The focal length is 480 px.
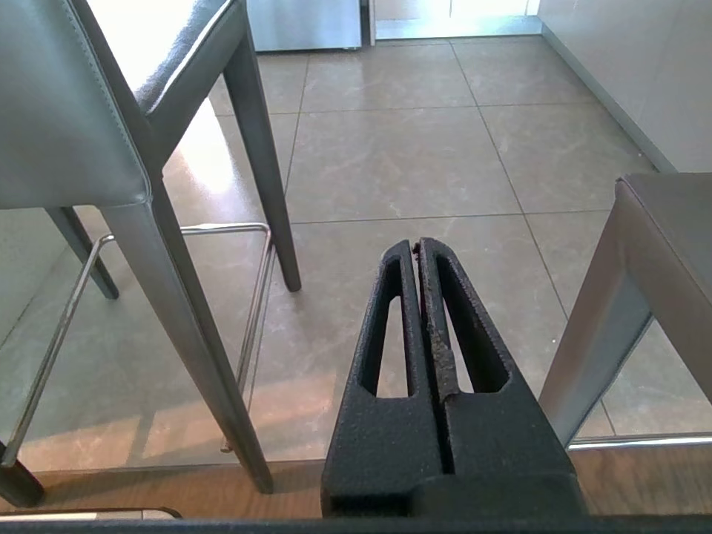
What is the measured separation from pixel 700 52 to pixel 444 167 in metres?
0.645

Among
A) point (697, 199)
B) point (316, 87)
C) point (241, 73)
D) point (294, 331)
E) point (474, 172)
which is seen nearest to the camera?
point (697, 199)

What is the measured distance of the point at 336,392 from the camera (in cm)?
86.1

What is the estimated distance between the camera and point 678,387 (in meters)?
0.807

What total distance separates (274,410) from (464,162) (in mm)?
894

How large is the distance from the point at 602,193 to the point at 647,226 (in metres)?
1.077

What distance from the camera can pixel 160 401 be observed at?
33.65 inches

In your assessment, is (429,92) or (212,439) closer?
(212,439)

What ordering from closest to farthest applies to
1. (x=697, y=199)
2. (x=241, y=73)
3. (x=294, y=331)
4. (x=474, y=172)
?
(x=697, y=199)
(x=241, y=73)
(x=294, y=331)
(x=474, y=172)

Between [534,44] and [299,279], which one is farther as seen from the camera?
[534,44]

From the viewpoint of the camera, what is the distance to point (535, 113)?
1555mm

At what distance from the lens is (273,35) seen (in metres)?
1.959

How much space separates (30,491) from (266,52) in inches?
71.22

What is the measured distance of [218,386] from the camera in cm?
52.9

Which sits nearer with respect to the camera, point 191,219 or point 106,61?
point 106,61

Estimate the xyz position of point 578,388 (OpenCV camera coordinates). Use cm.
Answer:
(19.3, 10.6, 40.2)

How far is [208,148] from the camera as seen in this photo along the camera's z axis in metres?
1.492

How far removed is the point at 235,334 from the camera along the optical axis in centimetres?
96.2

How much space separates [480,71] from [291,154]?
2.859 ft

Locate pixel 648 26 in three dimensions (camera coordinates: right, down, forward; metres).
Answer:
(0.759, -0.625, 1.182)

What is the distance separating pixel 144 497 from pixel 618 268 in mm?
744

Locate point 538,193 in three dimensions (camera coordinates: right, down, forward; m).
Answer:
(0.486, -0.194, 1.238)

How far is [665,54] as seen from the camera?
3.675ft
